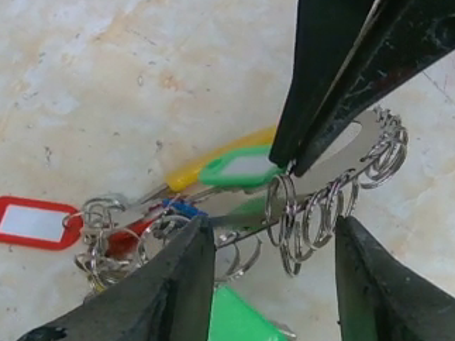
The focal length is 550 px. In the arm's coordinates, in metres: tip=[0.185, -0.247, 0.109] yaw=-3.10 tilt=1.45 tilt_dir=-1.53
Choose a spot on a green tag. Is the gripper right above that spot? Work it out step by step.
Green tag: at (244, 338)
Going straight down, the gripper lands at: (275, 322)
Error right in the picture ~ -0.012 m
Error up in the picture ~ -0.007 m
Picture right, in the arm's axes = (cos(yaw), sin(yaw)) = (cos(-3.10), sin(-3.10)) = (-0.999, -0.042)
Picture up, in the arm's axes = (-sin(yaw), cos(yaw)) = (0.042, -0.999)
Move = error right * picture right + error up * picture up = -0.012 * (-0.999, -0.042) + (-0.007) * (0.042, -0.999) = (0.012, 0.007) m
New position = tip + move = (0.185, -0.247) + (0.012, 0.007) = (0.197, -0.240) m
Distance to move = sqrt(0.012**2 + 0.007**2) = 0.014 m
Lined up (within 0.02 m)? 0.014 < 0.02, so yes
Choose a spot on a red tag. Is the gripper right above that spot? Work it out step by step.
Red tag: at (19, 221)
Going straight down, the gripper lands at: (275, 322)
Error right in the picture ~ -0.117 m
Error up in the picture ~ 0.046 m
Picture right, in the arm's axes = (cos(yaw), sin(yaw)) = (cos(-3.10), sin(-3.10)) = (-0.999, -0.042)
Picture up, in the arm's axes = (-sin(yaw), cos(yaw)) = (0.042, -0.999)
Move = error right * picture right + error up * picture up = -0.117 * (-0.999, -0.042) + 0.046 * (0.042, -0.999) = (0.119, -0.041) m
New position = tip + move = (0.185, -0.247) + (0.119, -0.041) = (0.304, -0.288) m
Distance to move = sqrt(0.119**2 + (-0.041)**2) = 0.126 m
Lined up (within 0.02 m)? 0.126 >= 0.02, so no
